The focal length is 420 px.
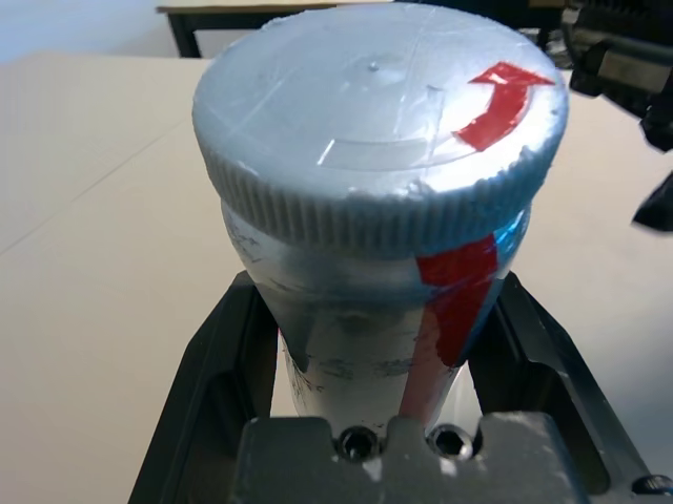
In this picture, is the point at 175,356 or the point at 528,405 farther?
the point at 175,356

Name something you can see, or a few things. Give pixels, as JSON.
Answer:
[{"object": "red label band", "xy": [454, 306]}]

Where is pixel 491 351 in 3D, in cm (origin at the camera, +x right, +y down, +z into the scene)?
(3.3, 2.1, 8.9)

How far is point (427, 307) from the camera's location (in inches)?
2.67

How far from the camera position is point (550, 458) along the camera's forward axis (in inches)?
2.17

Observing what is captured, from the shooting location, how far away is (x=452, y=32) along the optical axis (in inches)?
2.75

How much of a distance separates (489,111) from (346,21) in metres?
0.034

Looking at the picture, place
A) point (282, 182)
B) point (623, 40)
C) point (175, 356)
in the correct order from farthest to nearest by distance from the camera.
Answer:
point (175, 356) > point (623, 40) > point (282, 182)

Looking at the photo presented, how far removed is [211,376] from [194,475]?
0.055 feet

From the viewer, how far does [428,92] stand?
61 millimetres

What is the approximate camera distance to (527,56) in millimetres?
65

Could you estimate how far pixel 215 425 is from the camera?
7.7 centimetres

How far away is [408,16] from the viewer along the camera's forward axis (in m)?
0.074

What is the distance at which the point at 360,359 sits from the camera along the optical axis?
81mm

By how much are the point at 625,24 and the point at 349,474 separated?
0.464 feet

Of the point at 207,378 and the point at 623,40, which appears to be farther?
the point at 623,40

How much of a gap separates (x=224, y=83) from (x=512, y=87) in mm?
44

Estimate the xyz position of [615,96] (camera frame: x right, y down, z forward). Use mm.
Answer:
(86, -49, 128)
